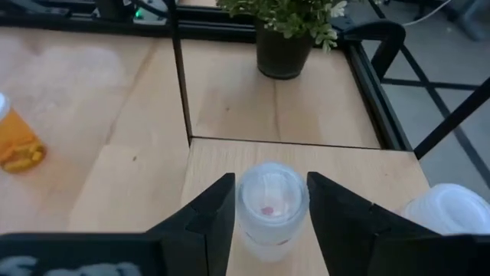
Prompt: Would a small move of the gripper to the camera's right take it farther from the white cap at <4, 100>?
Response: Yes.

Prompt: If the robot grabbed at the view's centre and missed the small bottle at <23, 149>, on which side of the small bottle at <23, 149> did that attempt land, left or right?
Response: Right.

